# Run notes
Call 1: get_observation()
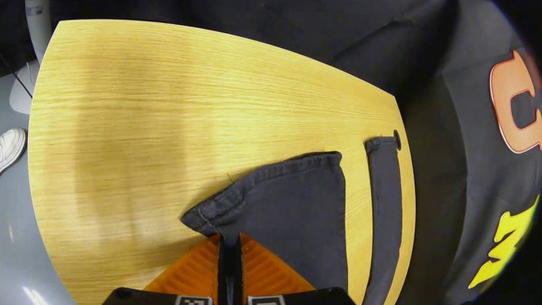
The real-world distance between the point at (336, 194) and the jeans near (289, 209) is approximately 8.1 centimetres.
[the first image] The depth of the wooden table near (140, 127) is 12.4 centimetres.
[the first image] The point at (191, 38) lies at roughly 16.3 centimetres from the camera.
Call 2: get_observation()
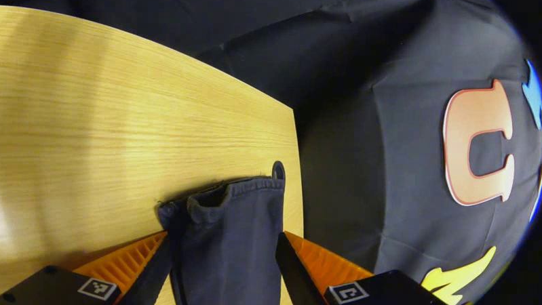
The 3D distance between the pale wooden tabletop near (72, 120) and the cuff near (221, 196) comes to 13.6 centimetres.
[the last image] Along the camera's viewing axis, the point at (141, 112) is 13.1 centimetres out.
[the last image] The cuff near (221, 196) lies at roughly 18.1 centimetres from the camera.
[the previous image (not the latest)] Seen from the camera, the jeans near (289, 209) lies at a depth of 19.1 centimetres.
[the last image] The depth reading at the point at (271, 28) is 39.6 centimetres.
